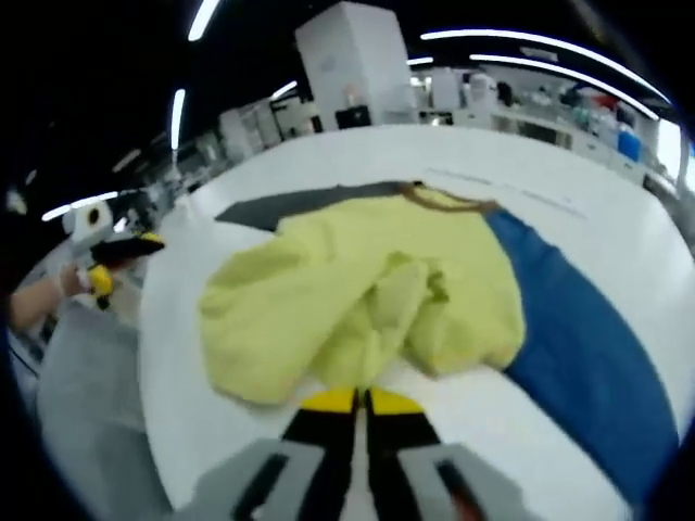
depth from camera for point 223,358
Use cm.
Answer: 14.0 cm
Distance of point 443,416 from the lens? Use cm.
Answer: 10.9 cm
please estimate depth for point 261,145
Use cm.
Answer: 434.2 cm
Estimate how far from the lens point 449,394 is. Use cm.
Answer: 11.8 cm
Which is nearest the camera out of point 541,193 and point 344,327?
Answer: Point 344,327
Less than 800 cm between the lens and point 231,138? Return a boolean.
Answer: True
